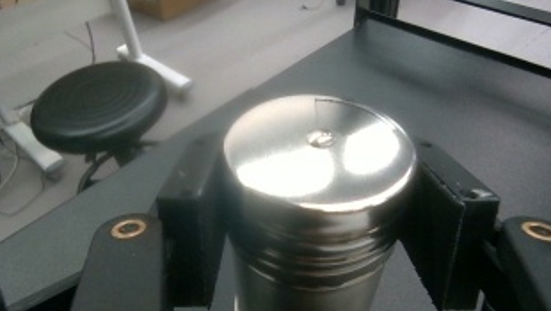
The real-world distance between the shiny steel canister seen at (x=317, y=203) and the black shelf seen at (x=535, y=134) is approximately 0.18 m.
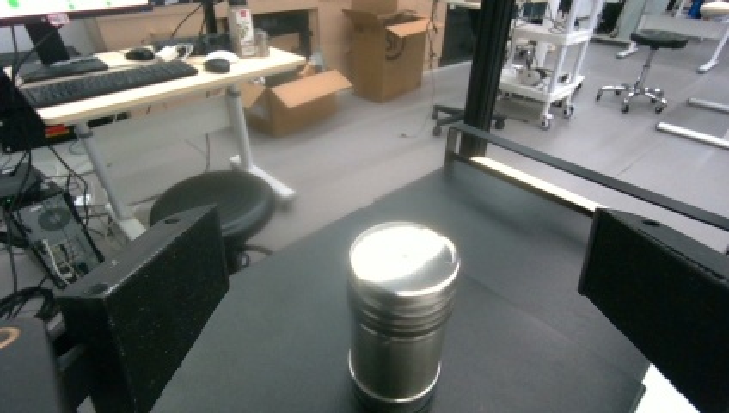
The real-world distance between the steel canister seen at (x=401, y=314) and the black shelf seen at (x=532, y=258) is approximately 0.16 m.
